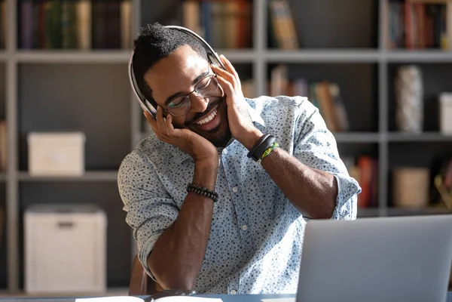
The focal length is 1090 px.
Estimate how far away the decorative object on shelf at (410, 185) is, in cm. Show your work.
Edge pixels: (410, 167), (410, 207)
Actual span ≈ 21.7 cm
Apparent span = 207 − 167 = 40 px
Distance from the camera = focal length × actual span ÷ apparent span = 1090 × 21.7 ÷ 40 = 591.3 cm
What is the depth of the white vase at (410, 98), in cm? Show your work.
Edge pixels: (408, 65), (410, 132)
Actual span ≈ 35.8 cm
Apparent span = √((410 − 408)² + (132 − 65)²) = 67 px
Distance from the camera = focal length × actual span ÷ apparent span = 1090 × 35.8 ÷ 67 = 582.4 cm
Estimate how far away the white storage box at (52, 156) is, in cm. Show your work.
Edge pixels: (28, 153), (84, 153)
Actual span ≈ 29.4 cm
Apparent span = 84 − 28 = 56 px
Distance from the camera = focal length × actual span ÷ apparent span = 1090 × 29.4 ÷ 56 = 572.2 cm
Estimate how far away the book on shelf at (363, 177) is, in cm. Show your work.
Edge pixels: (360, 155), (360, 208)
Actual span ≈ 28.0 cm
Apparent span = 208 − 155 = 53 px
Distance from the camera = focal length × actual span ÷ apparent span = 1090 × 28.0 ÷ 53 = 575.8 cm
